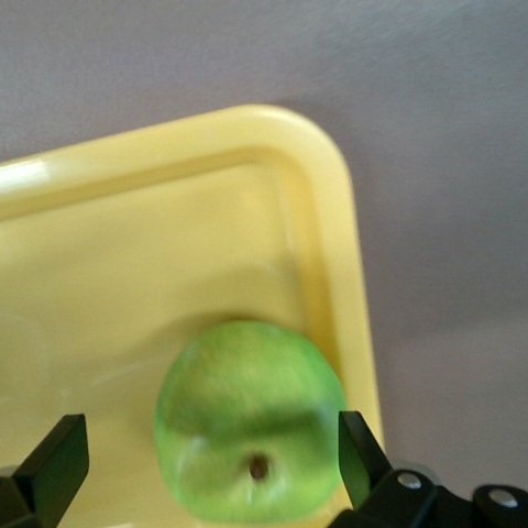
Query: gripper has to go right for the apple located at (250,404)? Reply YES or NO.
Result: YES.
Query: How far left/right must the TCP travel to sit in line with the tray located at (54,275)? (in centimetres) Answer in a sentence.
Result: In the left-right direction, the tray located at (54,275) is displaced from the claw by 7.4 centimetres to the left.
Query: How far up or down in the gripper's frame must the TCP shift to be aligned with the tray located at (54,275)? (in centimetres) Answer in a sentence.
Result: In the tool frame, the vertical correction needed to align with the tray located at (54,275) is 5.1 centimetres up.
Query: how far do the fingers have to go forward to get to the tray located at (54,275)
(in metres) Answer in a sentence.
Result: The approach-axis offset between the TCP and the tray located at (54,275) is 0.037 metres.
